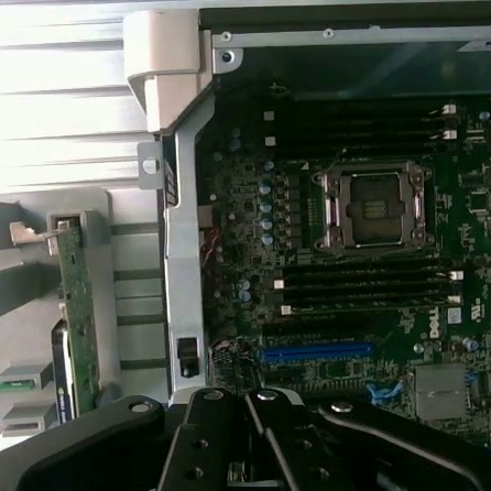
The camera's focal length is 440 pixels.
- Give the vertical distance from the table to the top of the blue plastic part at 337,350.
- 2.3 centimeters
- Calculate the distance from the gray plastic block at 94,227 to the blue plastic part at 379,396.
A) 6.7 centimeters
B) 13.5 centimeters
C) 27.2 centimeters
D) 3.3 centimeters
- C
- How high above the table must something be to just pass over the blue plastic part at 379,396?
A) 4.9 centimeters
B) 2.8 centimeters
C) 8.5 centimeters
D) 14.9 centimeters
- B
